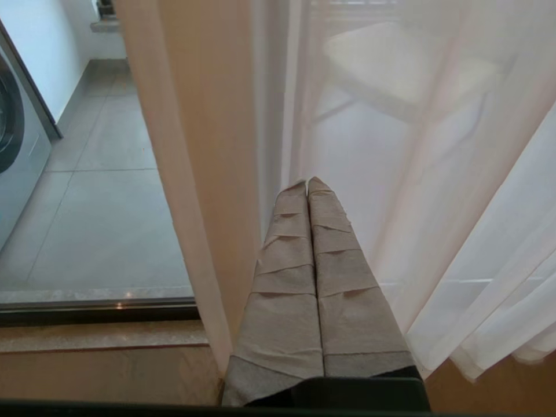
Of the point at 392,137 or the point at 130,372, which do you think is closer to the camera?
the point at 392,137

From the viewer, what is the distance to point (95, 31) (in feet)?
5.981

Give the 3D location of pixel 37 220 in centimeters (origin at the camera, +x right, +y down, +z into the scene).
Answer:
(-90.8, 4.8, 140.7)

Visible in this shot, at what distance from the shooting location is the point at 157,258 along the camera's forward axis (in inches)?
52.27

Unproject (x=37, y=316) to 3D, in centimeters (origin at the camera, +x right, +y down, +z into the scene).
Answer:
(-73.7, 33.3, 114.0)

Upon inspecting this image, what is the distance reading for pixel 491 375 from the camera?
1106 millimetres

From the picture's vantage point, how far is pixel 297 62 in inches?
15.54

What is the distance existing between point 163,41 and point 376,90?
234mm

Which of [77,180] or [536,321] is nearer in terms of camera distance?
[536,321]

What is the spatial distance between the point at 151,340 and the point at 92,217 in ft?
1.856

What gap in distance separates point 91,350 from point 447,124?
1.143 meters

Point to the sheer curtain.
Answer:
(482, 202)

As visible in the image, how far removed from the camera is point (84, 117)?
5.768 ft

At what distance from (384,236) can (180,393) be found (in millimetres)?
790

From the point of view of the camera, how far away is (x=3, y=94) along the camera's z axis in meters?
1.268

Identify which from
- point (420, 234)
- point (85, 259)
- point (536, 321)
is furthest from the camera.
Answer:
point (85, 259)

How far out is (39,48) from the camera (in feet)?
4.988

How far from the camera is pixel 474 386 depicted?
1079 mm
